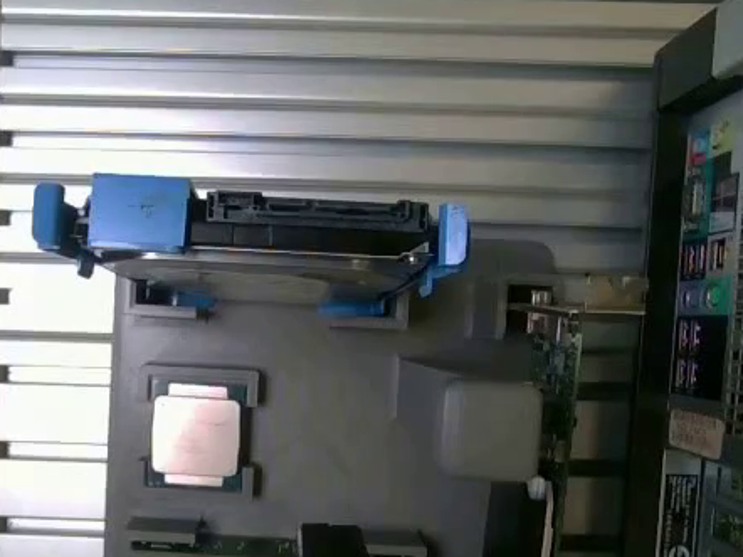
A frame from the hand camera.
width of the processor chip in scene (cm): 4.4
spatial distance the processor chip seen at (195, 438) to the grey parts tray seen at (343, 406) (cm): 7.5
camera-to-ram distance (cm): 33.2
